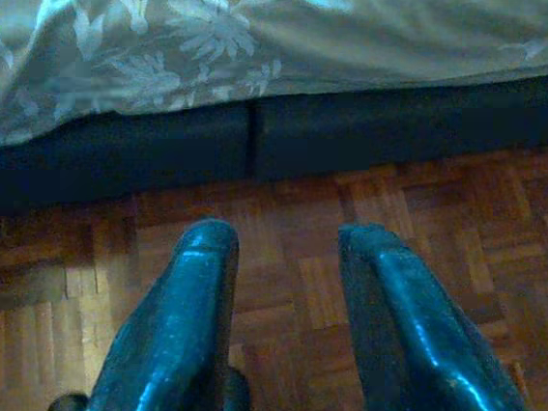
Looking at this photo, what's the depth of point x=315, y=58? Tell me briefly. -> In this image, the depth of point x=315, y=58 is roughly 44 centimetres.
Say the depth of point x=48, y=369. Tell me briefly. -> The distance from the camera to point x=48, y=369 is 64 centimetres.
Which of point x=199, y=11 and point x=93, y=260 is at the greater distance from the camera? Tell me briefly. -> Out of point x=199, y=11 and point x=93, y=260, the one further from the camera is point x=93, y=260.
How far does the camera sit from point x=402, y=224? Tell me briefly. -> Point x=402, y=224 has a depth from the camera of 77 centimetres.
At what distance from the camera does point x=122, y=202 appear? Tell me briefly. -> Point x=122, y=202 is at a depth of 72 centimetres.
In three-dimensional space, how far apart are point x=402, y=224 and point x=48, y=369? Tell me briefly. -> The distance of point x=402, y=224 from point x=48, y=369 is about 68 centimetres.
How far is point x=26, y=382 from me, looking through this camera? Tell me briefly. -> Along the camera's viewing axis, point x=26, y=382 is 63 centimetres out.
